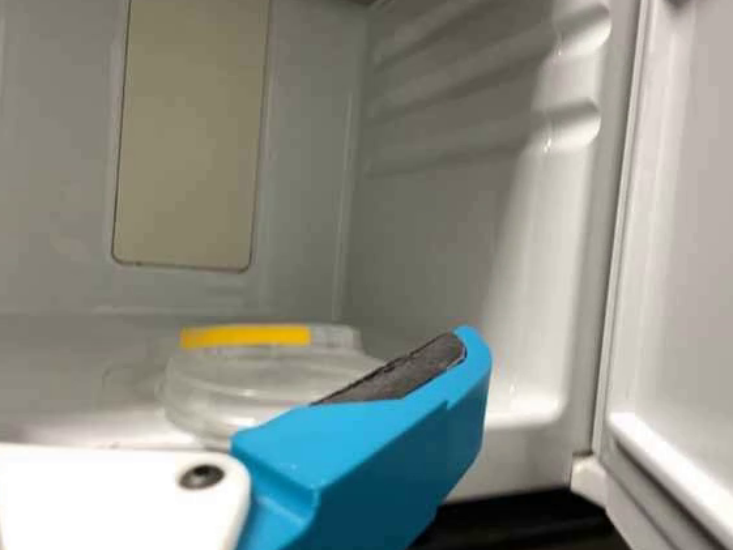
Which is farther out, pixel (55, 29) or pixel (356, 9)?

Probably pixel (356, 9).

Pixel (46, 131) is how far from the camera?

40.7 centimetres or so.

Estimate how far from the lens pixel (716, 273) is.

Close to 17.2 centimetres.

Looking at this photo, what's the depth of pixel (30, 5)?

Maybe 39.6 centimetres.

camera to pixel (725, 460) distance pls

Maybe 15.9 centimetres.

